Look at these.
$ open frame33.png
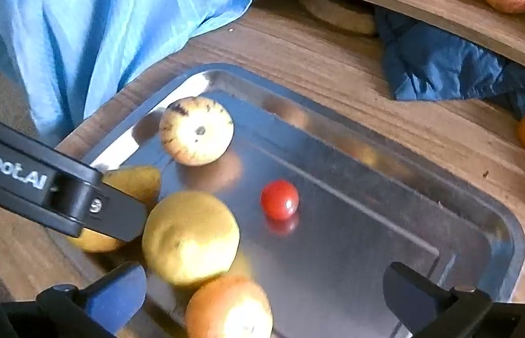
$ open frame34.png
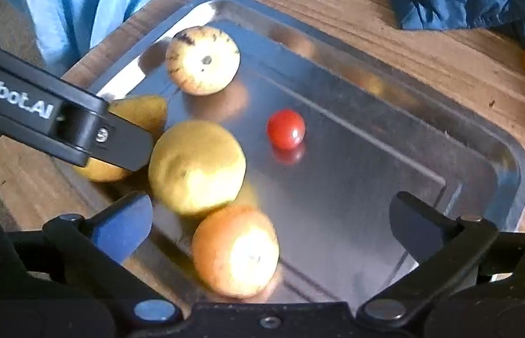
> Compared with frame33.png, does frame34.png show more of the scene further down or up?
down
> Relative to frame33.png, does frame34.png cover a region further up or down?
down
